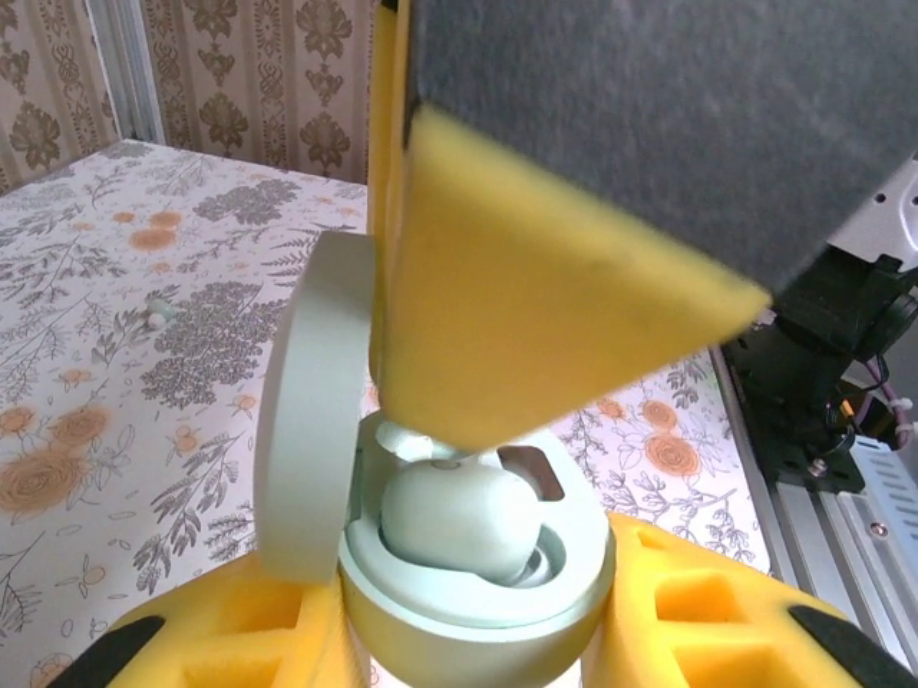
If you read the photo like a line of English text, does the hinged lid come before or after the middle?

before

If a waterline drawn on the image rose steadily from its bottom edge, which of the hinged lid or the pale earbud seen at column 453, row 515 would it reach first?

the pale earbud

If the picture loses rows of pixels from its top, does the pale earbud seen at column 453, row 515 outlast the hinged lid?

yes

